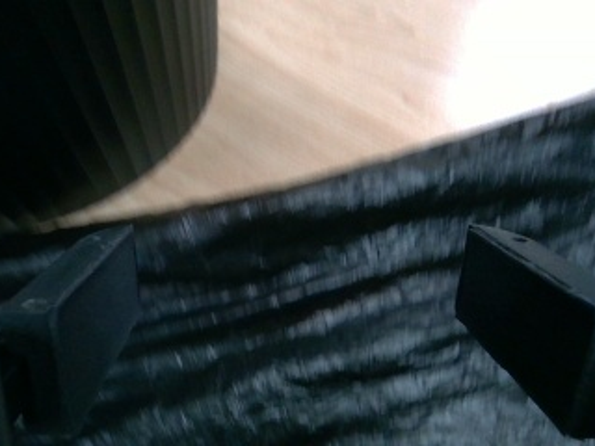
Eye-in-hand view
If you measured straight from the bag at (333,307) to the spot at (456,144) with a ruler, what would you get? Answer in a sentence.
The spot at (456,144) lies at a distance from the bag at (333,307) of about 9.3 cm.
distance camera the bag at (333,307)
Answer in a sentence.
The distance from the camera to the bag at (333,307) is 15.7 cm.
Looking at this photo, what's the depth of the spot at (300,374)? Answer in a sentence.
The camera sees the spot at (300,374) at a depth of 14.9 cm.
